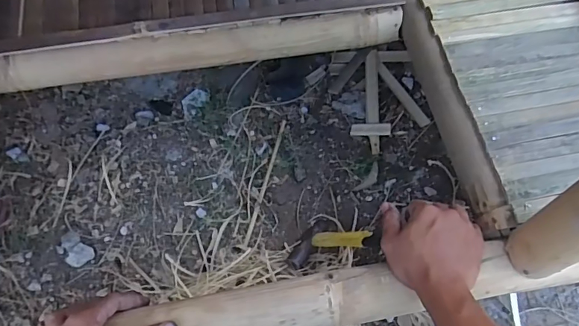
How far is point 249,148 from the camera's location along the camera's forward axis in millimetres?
853

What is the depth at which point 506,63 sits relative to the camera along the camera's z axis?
0.612m

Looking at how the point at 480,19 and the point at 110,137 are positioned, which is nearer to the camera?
the point at 480,19

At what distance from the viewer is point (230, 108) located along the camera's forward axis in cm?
88.9

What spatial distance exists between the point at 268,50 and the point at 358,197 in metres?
0.300

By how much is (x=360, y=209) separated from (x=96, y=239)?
0.464 metres

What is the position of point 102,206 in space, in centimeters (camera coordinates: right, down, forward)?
(-33.3, 7.9, 83.1)

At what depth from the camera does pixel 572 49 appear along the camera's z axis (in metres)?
0.613

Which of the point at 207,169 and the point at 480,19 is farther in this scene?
the point at 207,169

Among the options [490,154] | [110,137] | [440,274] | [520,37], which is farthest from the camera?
[110,137]

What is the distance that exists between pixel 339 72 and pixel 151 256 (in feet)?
1.666

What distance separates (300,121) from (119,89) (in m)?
0.387

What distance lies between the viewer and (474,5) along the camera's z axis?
2.175 feet

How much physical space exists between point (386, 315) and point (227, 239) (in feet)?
1.210

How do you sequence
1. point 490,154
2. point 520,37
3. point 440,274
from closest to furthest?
point 440,274 < point 490,154 < point 520,37

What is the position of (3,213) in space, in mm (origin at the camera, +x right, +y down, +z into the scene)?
(-510, 93, 840)

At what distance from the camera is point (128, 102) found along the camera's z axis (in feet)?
3.119

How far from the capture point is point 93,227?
2.666ft

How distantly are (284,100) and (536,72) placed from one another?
462 millimetres

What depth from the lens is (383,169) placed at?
0.810 meters

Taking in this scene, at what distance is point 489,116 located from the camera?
0.564 metres

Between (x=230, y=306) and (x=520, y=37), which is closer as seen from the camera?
(x=230, y=306)

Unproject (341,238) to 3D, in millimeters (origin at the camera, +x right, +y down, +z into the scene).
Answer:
(80, 114, 668)
